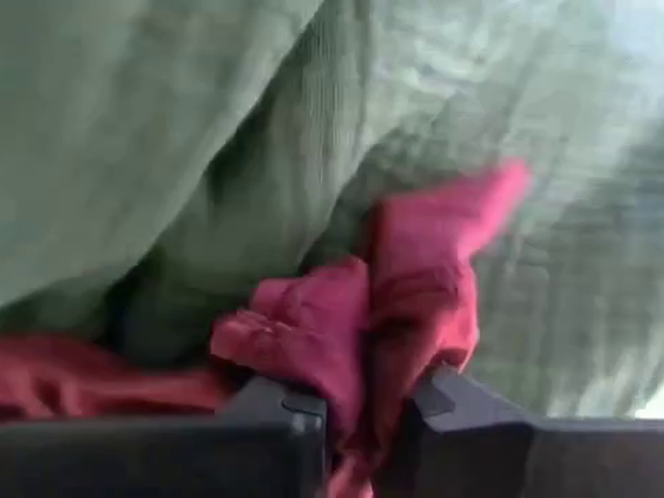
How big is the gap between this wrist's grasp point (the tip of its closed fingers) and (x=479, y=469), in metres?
0.065

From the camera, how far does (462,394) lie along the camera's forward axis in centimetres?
6.5

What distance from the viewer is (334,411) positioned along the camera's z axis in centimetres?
6.7

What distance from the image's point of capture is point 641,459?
0.120 feet

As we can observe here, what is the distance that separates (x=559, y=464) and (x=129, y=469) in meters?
0.034

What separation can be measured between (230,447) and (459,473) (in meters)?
0.029

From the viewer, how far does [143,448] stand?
0.110ft

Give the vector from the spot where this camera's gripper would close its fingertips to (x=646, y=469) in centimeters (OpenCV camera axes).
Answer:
(2.2, -0.1, -7.3)

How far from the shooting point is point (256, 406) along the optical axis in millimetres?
60

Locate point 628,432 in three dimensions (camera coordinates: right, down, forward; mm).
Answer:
(23, 14, 36)

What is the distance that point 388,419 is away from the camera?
0.072 metres

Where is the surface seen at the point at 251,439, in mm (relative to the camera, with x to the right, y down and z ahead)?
(-6, 15, 34)

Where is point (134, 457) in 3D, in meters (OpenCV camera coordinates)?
(-0.015, 0.016, 0.034)

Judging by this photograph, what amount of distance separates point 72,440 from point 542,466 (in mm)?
37

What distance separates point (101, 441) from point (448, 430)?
0.039 metres

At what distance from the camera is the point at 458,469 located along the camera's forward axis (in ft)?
0.165

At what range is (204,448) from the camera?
1.33 inches

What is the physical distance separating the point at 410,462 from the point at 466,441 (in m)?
0.019

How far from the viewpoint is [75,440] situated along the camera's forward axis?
0.107 feet
